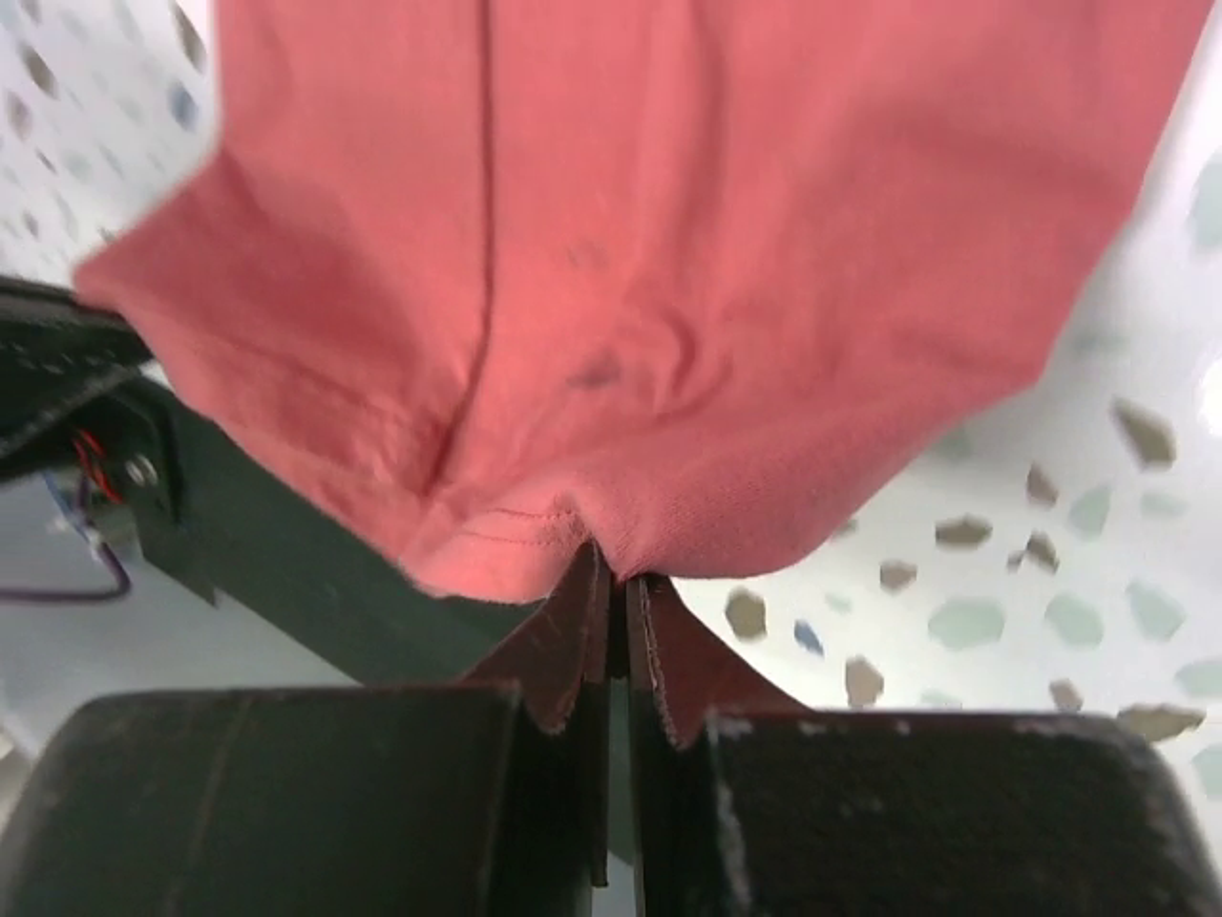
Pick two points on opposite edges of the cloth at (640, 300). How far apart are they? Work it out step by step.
Actual size ~ 25.5 cm
Opposite edges: (88, 300), (1074, 300)
Size in pixels = 1074 - 88 = 986 px
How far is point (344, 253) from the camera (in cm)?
24.7
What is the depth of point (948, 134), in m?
0.159
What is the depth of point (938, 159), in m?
0.162
